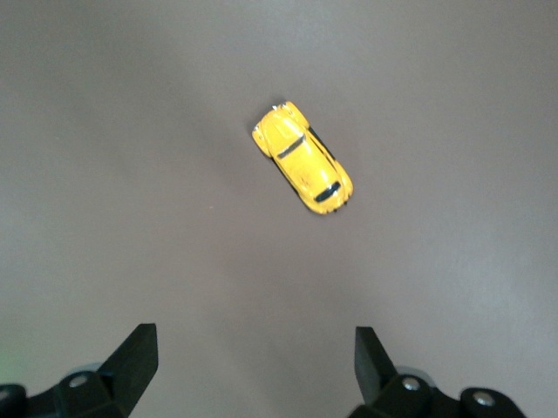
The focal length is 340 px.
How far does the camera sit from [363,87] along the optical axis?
298 mm

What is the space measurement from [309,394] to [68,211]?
0.32m

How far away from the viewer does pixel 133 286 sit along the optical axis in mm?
359

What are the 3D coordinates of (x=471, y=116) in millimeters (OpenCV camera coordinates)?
(167, -83, 293)

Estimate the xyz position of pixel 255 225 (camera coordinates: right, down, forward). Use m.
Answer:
(-0.025, 0.015, 0.333)

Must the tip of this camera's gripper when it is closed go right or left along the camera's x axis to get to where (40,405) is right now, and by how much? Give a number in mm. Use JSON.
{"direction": "left", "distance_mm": 62}

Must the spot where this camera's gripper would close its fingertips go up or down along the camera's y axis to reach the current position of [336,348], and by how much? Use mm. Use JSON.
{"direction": "down", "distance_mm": 85}

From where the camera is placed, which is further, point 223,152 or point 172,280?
point 172,280

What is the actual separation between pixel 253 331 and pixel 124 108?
25.8cm

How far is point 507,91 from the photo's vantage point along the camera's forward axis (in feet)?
0.94

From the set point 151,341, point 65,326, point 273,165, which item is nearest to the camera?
point 151,341

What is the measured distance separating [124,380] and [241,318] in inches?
9.55

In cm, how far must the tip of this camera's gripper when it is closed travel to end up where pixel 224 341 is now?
22.0

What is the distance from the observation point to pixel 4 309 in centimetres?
38.1

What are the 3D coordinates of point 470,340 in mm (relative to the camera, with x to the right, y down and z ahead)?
(190, 131, 335)

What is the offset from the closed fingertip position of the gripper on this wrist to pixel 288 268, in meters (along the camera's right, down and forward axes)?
(0.018, -0.001, 0.175)

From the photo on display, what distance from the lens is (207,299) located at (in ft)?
1.16

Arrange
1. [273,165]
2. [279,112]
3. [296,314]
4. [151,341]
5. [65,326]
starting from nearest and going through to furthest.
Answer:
[151,341], [279,112], [273,165], [296,314], [65,326]

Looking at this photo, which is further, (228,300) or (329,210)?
(228,300)

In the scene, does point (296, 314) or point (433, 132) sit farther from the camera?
point (296, 314)

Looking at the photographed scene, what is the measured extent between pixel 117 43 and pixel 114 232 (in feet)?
0.60

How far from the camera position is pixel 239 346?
0.36 meters

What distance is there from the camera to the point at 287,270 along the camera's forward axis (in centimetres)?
33.9

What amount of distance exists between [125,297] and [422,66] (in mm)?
370

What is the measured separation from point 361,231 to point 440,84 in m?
0.15

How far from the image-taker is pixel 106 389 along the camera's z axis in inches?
4.27

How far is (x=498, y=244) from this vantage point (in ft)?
1.03
